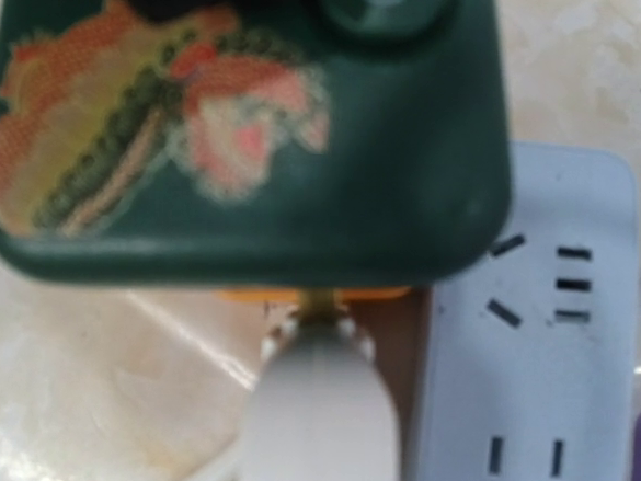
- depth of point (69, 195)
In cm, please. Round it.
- Estimated at 5 centimeters.
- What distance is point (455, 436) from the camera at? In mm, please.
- Approximately 104 millimeters.
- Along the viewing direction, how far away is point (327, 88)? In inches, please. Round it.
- Close to 2 inches.
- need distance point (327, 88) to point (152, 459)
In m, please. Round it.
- Straight line: 0.12 meters.
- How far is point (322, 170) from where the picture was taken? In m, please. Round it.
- I'd estimate 0.05 meters.
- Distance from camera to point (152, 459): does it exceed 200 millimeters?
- No.
